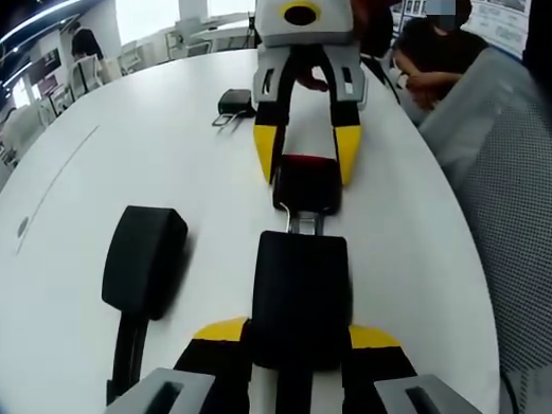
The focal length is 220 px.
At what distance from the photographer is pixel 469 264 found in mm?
131

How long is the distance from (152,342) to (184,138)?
220mm

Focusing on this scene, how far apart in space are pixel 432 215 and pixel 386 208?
4.8 centimetres

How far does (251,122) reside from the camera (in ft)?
0.85

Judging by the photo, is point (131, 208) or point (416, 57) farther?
point (416, 57)

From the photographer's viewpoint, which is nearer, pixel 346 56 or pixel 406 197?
pixel 346 56

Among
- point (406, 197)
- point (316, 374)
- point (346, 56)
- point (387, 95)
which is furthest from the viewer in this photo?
point (387, 95)

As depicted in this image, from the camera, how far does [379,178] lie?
0.19 m

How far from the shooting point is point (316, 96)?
308 millimetres

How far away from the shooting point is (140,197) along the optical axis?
7.45 inches

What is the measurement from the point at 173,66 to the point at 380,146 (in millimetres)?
656

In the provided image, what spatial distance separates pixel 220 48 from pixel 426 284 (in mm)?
2440

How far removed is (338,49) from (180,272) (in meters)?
0.22

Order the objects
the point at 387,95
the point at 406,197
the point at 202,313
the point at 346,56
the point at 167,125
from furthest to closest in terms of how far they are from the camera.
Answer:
the point at 387,95, the point at 167,125, the point at 406,197, the point at 346,56, the point at 202,313

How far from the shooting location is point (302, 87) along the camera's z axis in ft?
1.10

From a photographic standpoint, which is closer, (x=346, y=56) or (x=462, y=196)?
(x=346, y=56)

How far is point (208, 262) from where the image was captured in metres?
0.15

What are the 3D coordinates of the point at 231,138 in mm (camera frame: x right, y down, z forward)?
(-50, -77, 239)

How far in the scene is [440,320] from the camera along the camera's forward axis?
109 mm

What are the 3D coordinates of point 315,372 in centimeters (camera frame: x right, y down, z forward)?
(2.0, 9.3, 10.0)

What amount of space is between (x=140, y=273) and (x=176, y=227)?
40mm

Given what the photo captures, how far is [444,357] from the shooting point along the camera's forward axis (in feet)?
0.30

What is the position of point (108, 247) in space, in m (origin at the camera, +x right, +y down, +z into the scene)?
(-0.149, 0.032, 0.156)
